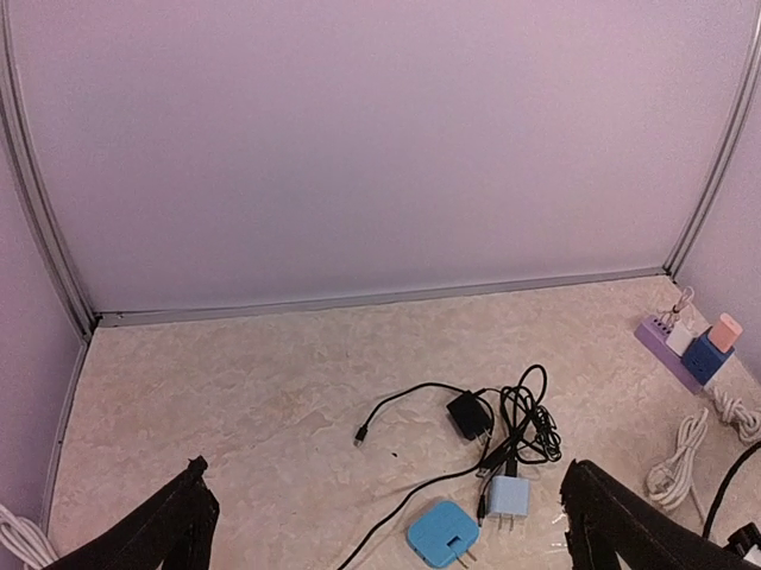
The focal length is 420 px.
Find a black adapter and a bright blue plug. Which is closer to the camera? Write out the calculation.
Black adapter: pixel (469, 415), depth: about 46.6 cm
Bright blue plug: pixel (442, 534), depth: about 36.5 cm
Compare the depths: 36.5 < 46.6
Closer to the camera: bright blue plug
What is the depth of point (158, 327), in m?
0.57
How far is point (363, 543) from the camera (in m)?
0.37
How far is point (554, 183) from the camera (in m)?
0.62
